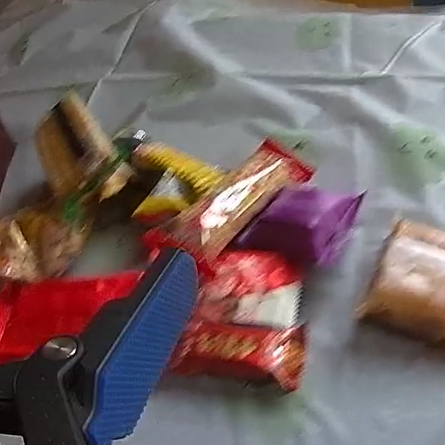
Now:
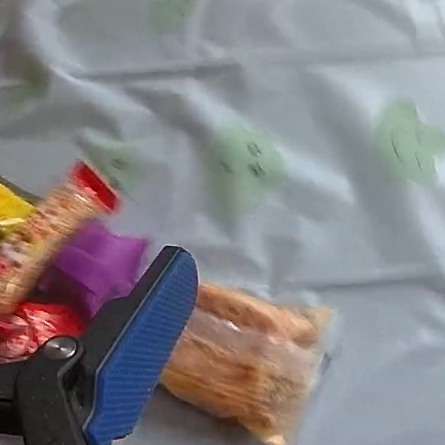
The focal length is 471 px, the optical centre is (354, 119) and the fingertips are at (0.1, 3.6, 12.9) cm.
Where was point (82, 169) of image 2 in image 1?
[270, 147]
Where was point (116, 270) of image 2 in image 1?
[333, 221]
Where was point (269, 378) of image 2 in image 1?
out of view
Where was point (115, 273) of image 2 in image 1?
[332, 223]
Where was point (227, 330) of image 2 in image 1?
[443, 262]
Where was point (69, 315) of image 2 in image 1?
[276, 260]
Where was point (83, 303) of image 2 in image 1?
[300, 249]
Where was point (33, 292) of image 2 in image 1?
[233, 242]
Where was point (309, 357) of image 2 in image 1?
out of view
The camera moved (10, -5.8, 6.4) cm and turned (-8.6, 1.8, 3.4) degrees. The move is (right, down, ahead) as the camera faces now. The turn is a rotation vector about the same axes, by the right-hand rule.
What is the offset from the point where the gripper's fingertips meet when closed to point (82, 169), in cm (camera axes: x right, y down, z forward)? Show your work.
In image 1: (270, 147)
Lens distortion: too large to triangulate
Estimated depth ≈ 25.6 cm
Right of the camera ≈ -16.9 cm
Down from the camera ≈ 3.1 cm
From the fingertips = (right, down, depth) - fingertips = (-16.9, 3.1, 25.6) - (0.1, 3.6, 12.9) = (-17.0, -0.5, 12.7) cm
Is that point where the fingertips would close? no
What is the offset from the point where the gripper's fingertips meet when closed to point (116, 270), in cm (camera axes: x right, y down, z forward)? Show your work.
In image 1: (333, 221)
Lens distortion: too large to triangulate
Estimated depth ≈ 20.1 cm
Right of the camera ≈ -11.7 cm
Down from the camera ≈ 7.4 cm
From the fingertips = (right, down, depth) - fingertips = (-11.7, 7.4, 20.1) - (0.1, 3.6, 12.9) = (-11.8, 3.8, 7.2) cm
Is that point where the fingertips would close? no
